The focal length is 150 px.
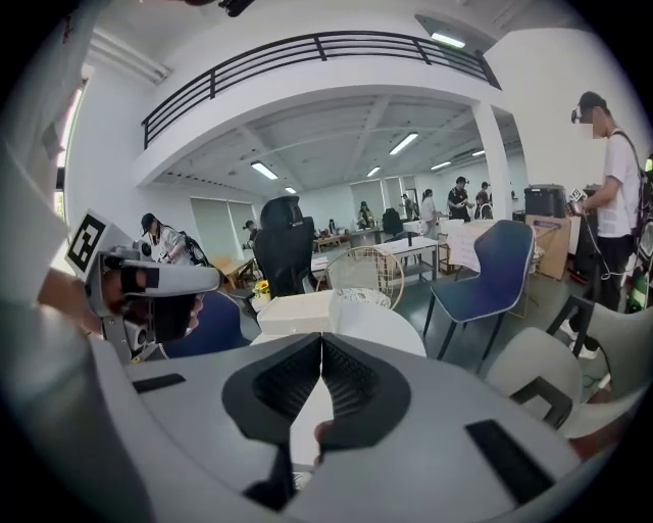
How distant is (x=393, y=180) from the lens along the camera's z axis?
5.297 metres

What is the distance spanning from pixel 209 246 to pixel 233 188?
2.180 meters

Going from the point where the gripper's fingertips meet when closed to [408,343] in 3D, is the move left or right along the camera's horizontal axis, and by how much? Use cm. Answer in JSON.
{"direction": "right", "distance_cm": 20.5}

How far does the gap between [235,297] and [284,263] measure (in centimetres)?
41.9

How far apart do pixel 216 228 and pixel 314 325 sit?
4.440 m

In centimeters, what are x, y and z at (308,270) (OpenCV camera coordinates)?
(-11.8, 8.0, 107.8)

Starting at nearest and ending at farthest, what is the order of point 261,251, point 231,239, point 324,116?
point 261,251 → point 324,116 → point 231,239

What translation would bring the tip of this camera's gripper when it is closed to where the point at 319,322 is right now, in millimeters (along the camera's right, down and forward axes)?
(-8, 120, 295)

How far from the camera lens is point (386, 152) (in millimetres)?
3784

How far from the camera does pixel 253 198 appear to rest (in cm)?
559.1

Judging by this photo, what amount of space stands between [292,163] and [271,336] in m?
4.224

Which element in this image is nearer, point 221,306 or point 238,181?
point 221,306

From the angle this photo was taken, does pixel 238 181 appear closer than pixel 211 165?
No

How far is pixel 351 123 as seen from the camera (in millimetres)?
2220

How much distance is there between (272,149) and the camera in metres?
2.475

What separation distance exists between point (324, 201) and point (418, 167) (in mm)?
3890

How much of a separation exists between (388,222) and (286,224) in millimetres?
4629

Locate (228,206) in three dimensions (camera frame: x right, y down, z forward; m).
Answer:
(-3.006, -1.607, 4.174)

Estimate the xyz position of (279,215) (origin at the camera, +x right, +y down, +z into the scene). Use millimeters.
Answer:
(-250, -237, 798)

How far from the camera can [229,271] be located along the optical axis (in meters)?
2.833

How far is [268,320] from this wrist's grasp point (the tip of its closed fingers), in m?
0.395

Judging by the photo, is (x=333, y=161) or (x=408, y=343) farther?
(x=333, y=161)

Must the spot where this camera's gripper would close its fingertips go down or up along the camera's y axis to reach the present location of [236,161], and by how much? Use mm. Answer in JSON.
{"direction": "up", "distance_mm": 2088}

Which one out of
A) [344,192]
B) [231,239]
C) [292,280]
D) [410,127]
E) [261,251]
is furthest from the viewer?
[344,192]

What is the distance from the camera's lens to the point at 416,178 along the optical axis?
5161 mm

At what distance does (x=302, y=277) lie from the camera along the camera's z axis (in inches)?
38.22

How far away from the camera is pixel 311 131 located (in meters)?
2.316
